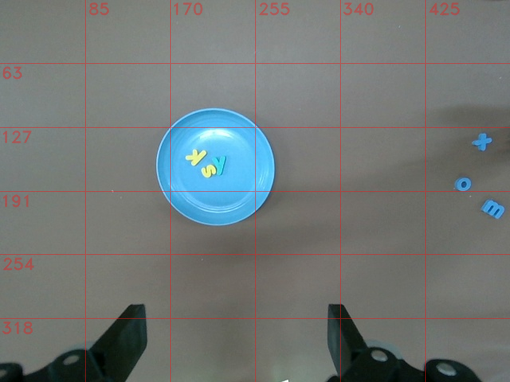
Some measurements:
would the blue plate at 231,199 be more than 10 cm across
yep
